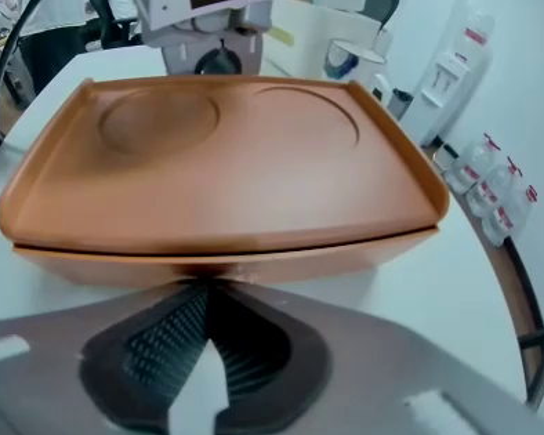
Depth estimate for the surface at (380,253), please. (in cm) Format: JSON -> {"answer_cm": 14.1}
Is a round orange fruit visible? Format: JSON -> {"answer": false}
